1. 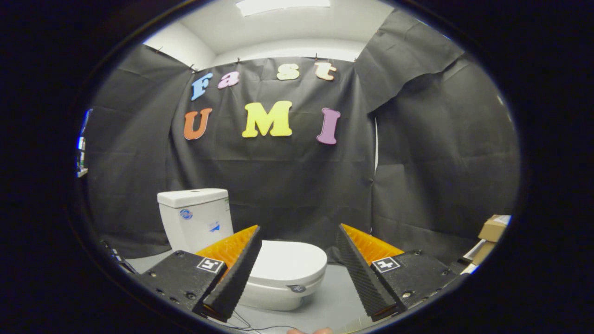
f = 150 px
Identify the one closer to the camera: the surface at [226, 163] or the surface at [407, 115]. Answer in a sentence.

It looks like the surface at [407, 115] is nearer.

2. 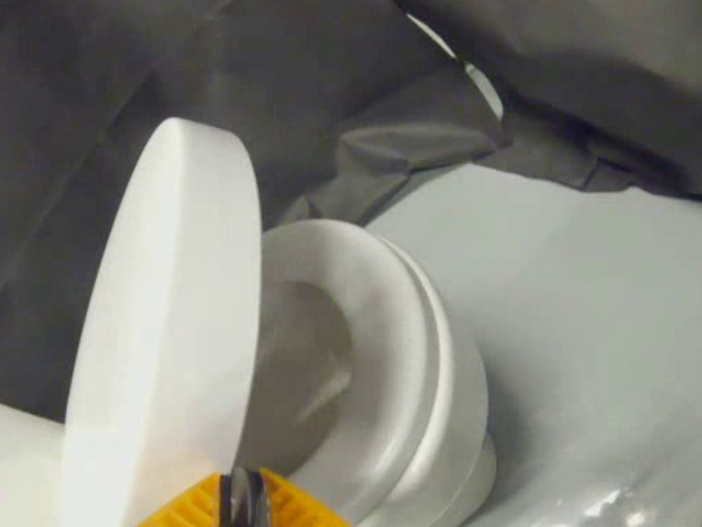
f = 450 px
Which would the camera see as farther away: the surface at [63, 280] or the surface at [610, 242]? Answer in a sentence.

The surface at [63, 280] is further away.

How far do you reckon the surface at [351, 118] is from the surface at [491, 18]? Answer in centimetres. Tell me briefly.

Roughly 50.1 centimeters in a straight line.

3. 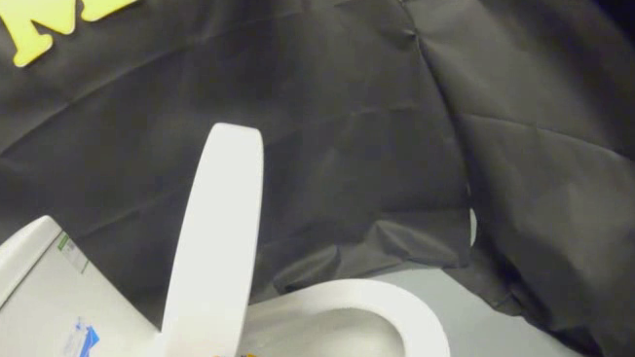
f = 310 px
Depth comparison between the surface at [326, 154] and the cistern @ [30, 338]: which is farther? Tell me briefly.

Looks like the surface at [326, 154].

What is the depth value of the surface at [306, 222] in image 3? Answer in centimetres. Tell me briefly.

106.3 centimeters, roughly.

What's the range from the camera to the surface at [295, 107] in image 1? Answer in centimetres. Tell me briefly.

About 109.7 centimeters from the camera.

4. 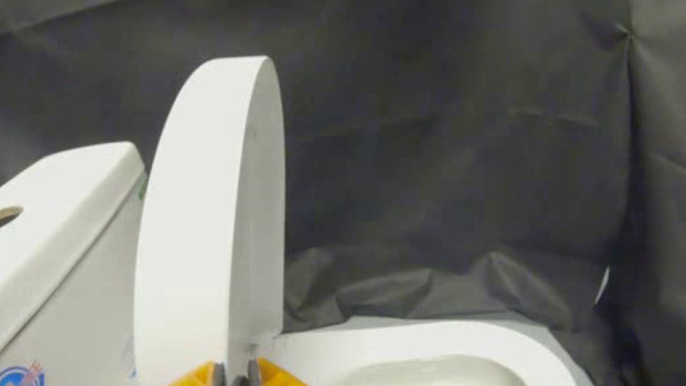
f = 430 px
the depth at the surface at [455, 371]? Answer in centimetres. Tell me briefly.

53.1 centimeters.

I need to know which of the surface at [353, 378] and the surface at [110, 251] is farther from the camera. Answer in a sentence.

The surface at [353, 378] is the more distant one.

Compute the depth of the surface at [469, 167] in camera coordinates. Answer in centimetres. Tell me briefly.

102.8 centimeters.

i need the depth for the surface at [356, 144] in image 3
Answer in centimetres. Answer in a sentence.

The surface at [356, 144] in image 3 sits about 98.2 centimeters away.

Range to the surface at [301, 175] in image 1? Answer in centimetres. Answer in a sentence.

It's about 114.6 centimeters away.

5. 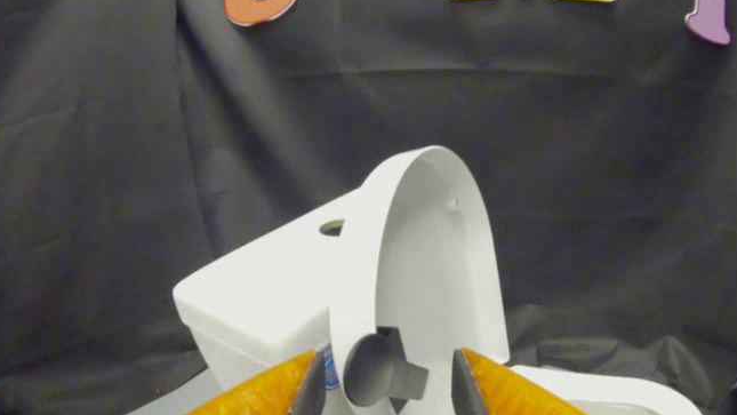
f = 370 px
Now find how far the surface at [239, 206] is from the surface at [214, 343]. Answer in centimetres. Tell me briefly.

Looks like 100.8 centimeters.

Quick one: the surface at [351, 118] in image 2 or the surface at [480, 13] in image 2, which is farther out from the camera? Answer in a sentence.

The surface at [351, 118] in image 2 lies farther out.

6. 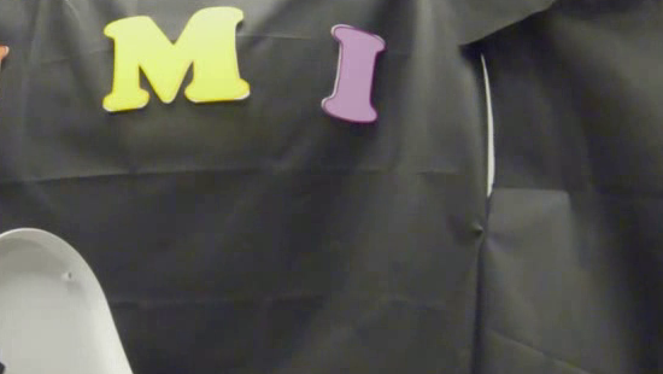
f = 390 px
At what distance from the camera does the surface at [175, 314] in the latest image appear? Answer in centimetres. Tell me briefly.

Roughly 98.1 centimeters from the viewpoint.

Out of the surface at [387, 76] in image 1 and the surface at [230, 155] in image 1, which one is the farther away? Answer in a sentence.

The surface at [230, 155] in image 1 sits farther back.

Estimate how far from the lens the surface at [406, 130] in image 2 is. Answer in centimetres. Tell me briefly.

About 91.0 centimeters from the camera.

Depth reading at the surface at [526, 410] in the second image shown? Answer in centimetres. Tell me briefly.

50.6 centimeters, roughly.

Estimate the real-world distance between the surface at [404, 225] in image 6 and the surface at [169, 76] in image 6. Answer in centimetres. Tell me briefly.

Estimated: 78.1 centimeters.

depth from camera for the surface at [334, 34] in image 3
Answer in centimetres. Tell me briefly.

80.3 centimeters.

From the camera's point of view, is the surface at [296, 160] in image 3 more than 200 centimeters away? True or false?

False.

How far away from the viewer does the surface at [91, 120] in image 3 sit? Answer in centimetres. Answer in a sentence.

The depth is 68.0 centimeters.

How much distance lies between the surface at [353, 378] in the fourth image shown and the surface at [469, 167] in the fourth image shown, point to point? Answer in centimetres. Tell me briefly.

Close to 69.4 centimeters.

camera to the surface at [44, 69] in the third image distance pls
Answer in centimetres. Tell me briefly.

Estimated at 56.0 centimeters.

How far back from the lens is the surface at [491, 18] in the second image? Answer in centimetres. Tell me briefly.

48.7 centimeters or so.

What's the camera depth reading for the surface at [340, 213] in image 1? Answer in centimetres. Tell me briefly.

Roughly 111.7 centimeters from the viewpoint.

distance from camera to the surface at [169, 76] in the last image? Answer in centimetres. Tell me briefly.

Estimated at 95.8 centimeters.

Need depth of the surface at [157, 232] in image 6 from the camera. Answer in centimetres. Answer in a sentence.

That's 97.1 centimeters.

